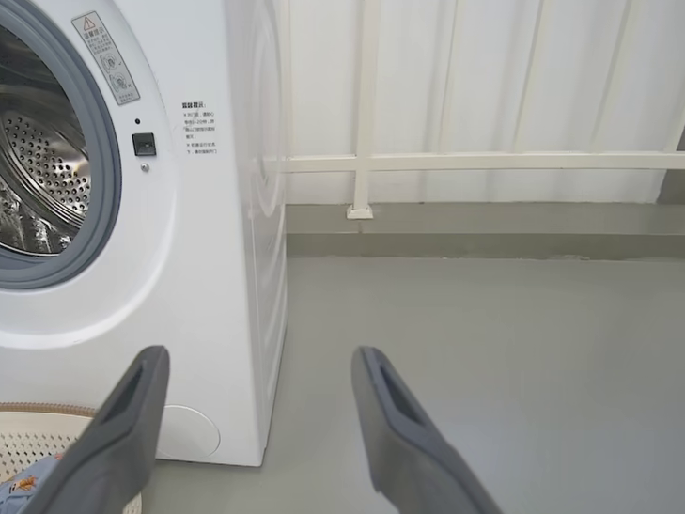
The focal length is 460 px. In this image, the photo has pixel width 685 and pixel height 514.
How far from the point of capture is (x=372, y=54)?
3.815 feet

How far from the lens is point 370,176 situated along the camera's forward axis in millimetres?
1401

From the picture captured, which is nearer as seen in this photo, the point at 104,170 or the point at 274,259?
the point at 104,170

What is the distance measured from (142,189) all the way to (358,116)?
861 mm

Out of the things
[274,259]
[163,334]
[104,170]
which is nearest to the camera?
[104,170]

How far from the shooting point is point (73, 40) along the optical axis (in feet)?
1.25

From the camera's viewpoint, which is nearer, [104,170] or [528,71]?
[104,170]

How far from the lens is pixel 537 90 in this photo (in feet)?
4.11

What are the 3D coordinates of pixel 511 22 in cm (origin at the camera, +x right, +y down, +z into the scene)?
(37.6, -53.5, 118.4)

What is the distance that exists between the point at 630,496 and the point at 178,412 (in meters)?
0.58

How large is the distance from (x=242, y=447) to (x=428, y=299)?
0.60m

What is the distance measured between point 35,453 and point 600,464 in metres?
0.76

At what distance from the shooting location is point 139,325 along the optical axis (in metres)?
0.49

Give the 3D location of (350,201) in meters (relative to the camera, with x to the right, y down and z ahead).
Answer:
(0.017, -0.156, 1.372)

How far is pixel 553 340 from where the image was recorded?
37.34 inches

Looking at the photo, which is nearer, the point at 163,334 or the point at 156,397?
the point at 156,397

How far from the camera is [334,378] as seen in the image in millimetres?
809

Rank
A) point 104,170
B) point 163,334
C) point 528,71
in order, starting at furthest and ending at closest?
point 528,71, point 163,334, point 104,170

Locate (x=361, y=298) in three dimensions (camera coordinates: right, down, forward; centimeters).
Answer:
(3.7, 9.3, 106.3)

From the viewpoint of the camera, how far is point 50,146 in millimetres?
670

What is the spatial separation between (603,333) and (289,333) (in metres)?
0.59

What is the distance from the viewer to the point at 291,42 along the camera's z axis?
45.77 inches

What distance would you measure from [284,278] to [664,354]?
2.220 feet
